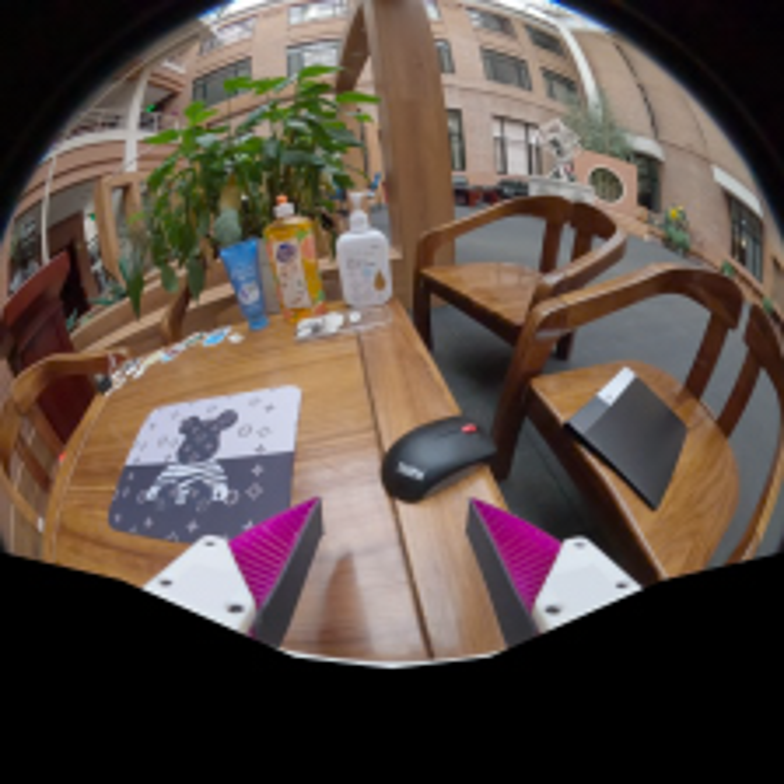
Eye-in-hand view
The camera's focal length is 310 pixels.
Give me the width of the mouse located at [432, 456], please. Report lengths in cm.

About 5.2 cm.

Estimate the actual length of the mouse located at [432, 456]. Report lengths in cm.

About 8.7 cm.

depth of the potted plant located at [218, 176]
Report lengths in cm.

About 58.0 cm.

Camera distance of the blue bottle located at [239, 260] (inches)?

About 17.0 in.

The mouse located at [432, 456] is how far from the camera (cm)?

About 23.3 cm.

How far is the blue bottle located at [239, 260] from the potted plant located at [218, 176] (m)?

About 0.469 m.

